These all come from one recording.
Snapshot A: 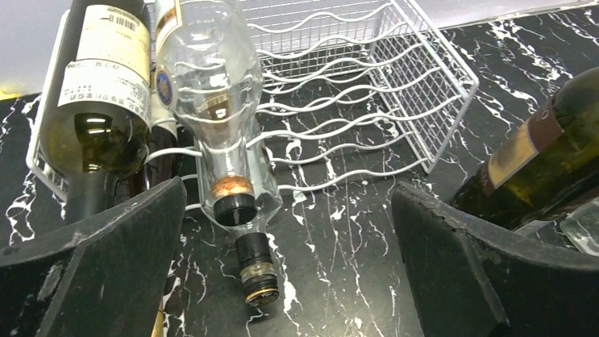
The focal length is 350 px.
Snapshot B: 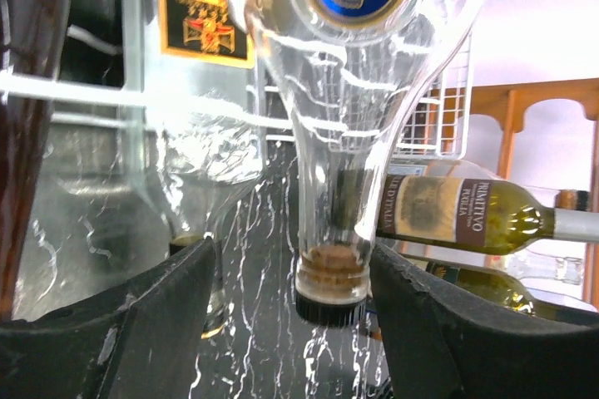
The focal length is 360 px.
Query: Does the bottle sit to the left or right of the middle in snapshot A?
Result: right
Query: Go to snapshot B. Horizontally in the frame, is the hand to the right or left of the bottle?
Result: right
